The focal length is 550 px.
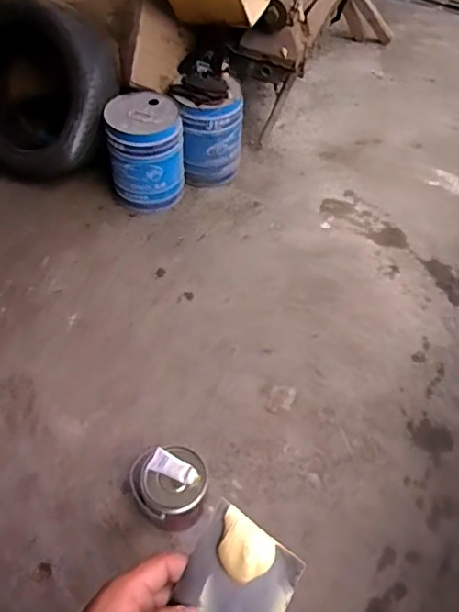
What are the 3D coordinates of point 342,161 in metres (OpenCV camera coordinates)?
(0.510, -0.649, 2.463)

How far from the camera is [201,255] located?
2016 millimetres

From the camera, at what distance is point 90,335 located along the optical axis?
1.82 meters

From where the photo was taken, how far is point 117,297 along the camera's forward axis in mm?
1878

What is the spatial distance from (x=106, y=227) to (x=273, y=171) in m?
0.78

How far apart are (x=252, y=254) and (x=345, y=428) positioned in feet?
2.43

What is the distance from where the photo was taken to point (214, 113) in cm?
204.8

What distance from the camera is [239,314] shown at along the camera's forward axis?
1.86m

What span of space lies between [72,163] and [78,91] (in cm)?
27.0

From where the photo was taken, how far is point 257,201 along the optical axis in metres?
2.24

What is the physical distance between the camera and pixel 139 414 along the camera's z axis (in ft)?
5.17

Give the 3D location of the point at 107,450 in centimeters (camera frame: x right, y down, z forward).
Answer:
(-33.4, 39.8, 152.8)

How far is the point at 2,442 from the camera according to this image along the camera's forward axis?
59.33 inches

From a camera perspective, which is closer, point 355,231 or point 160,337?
point 160,337

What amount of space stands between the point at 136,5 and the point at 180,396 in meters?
1.38

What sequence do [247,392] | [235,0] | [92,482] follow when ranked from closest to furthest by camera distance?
[92,482] < [247,392] < [235,0]

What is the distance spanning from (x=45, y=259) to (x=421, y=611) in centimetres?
155.9

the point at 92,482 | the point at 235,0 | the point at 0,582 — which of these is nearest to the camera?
the point at 0,582

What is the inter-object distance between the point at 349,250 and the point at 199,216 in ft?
1.95

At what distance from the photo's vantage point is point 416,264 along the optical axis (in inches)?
80.86

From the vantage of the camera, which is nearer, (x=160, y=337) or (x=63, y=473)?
(x=63, y=473)

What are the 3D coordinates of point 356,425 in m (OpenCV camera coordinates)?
(0.364, 0.340, 1.584)

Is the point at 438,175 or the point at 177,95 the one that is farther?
the point at 438,175
